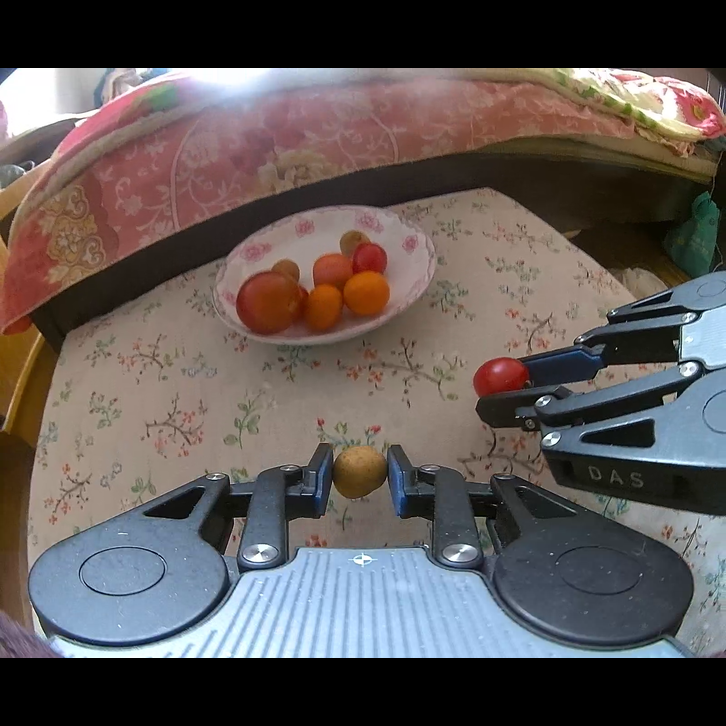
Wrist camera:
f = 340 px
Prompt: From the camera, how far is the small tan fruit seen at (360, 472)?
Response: 5.4 inches

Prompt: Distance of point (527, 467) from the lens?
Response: 6.9 inches

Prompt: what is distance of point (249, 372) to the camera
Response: 9.4 inches

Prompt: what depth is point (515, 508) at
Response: 3.0 inches

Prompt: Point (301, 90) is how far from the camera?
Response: 10.1 inches

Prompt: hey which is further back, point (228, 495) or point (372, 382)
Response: Point (372, 382)

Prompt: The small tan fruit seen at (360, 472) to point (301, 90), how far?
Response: 14.2 inches

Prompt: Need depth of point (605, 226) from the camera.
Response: 20.5 inches

